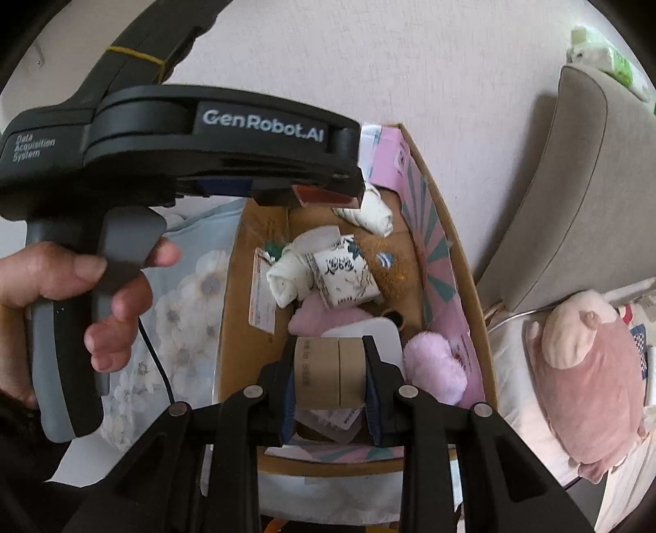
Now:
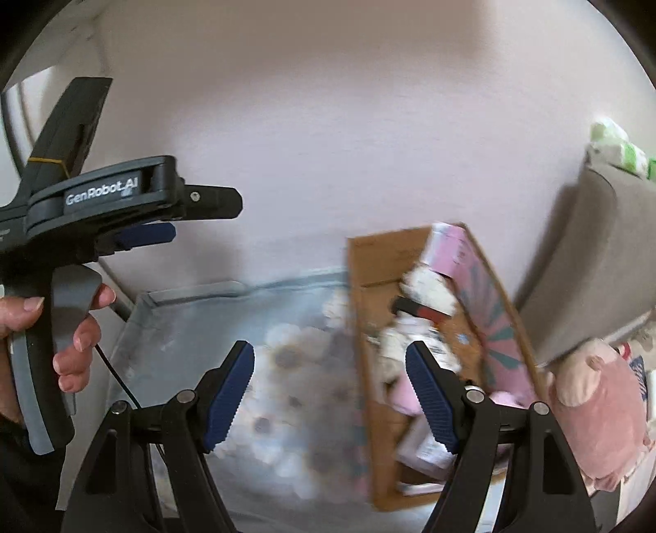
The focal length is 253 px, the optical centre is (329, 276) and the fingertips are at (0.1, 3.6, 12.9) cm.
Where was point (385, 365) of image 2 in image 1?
[277, 286]
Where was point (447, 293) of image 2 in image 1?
[381, 206]
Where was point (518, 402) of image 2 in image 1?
[455, 353]
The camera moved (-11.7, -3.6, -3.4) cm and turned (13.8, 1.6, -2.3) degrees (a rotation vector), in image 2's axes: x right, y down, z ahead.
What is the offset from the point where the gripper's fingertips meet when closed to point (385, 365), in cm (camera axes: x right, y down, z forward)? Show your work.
Same point in image 1: (277, 286)
Lens distortion: small
Without the rotation = (277, 286) rotated by (-13.8, -1.6, 2.3) degrees = (266, 347)
Disparity in x = 266 − 385 = -119 px
Pixels from centre = 266 − 329 = -63 px
Depth = (focal length × move right − pixels from centre × move ahead) ÷ disparity = (253 × (-11.7) − (-63) × (-3.4)) ÷ (-119) = (-2960.1 − 214.2) ÷ (-119) = -3174.3 ÷ (-119) = 26.7 cm
Right of the camera ≈ 6.3 cm
Down from the camera ≈ 10.1 cm
From the fingertips = (right, down, depth) − fingertips = (6.3, 10.1, 26.7) − (0.1, 3.6, 12.9) = (6.2, 6.5, 13.8) cm
Would the fingertips close on that exact spot? no
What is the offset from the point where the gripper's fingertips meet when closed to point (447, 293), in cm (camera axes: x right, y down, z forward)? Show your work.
Same point in image 1: (381, 206)
Lens distortion: too large to triangulate
Depth by eye ≈ 33.2 cm
Right of the camera ≈ 16.9 cm
Down from the camera ≈ 2.5 cm
From the fingertips = (right, down, depth) − fingertips = (16.9, 2.5, 33.2) − (0.1, 3.6, 12.9) = (16.8, -1.1, 20.3) cm
Would the fingertips close on that exact spot? no
